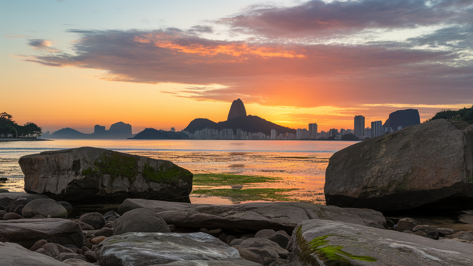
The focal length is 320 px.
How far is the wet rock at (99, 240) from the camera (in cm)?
666.4
